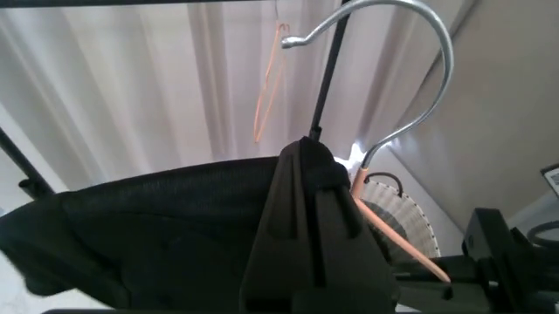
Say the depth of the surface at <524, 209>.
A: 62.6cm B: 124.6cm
B
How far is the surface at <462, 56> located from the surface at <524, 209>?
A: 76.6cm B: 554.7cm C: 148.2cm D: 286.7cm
A
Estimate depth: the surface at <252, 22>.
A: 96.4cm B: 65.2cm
A
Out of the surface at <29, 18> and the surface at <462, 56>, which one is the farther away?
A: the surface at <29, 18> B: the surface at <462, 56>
B
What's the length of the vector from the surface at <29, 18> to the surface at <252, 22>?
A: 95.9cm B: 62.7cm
B
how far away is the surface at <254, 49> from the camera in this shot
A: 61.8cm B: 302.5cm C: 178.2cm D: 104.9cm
D
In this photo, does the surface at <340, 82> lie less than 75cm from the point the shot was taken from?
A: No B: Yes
A
